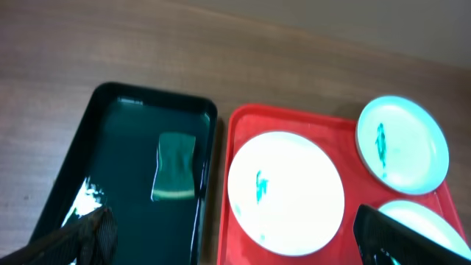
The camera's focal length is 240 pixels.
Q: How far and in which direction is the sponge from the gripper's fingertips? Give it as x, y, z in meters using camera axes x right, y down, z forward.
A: (-0.083, 0.012, 0.239)
